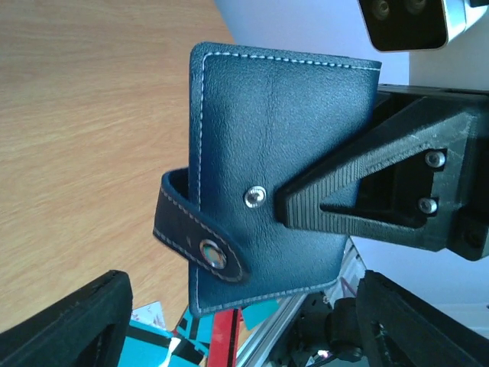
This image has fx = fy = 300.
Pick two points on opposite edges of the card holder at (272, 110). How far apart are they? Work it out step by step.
True span ≈ 10.3 cm
Opposite edges: (234, 308), (286, 51)
Span in the image = √((286 − 234)² + (308 − 51)²) = 262 px
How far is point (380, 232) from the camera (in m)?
0.13
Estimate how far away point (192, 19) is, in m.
0.64
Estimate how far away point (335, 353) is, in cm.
46.7
